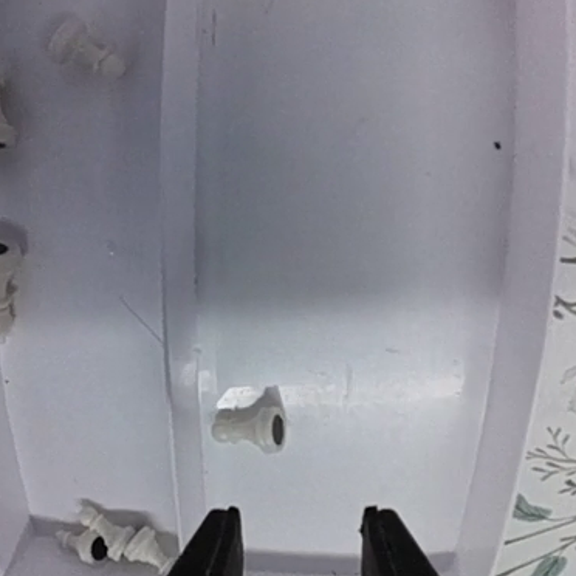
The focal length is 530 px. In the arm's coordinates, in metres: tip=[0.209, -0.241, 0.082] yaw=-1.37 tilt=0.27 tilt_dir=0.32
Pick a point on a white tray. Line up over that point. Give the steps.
White tray: pixel (350, 211)
Spot straight below the gripper: (311, 379)
Offset right in the image ~ 0.012 m
Offset up in the image ~ 0.055 m
Image right, in the arm's axes = (cos(yaw), sin(yaw)) = (cos(-1.37), sin(-1.37)) = (0.199, -0.980)
Image up, in the arm's axes = (-sin(yaw), cos(yaw)) = (0.980, 0.199)
Move = offset right * image right + offset up * image up = 0.012 * (0.199, -0.980) + 0.055 * (0.980, 0.199) = (0.056, -0.001) m
Goal = tip + move = (0.209, -0.241) + (0.056, -0.001) = (0.265, -0.242) m
Distance to move = sqrt(0.056**2 + (-0.001)**2) = 0.056 m
Lined up before moving (within 0.02 m)? 0.056 >= 0.02, so no
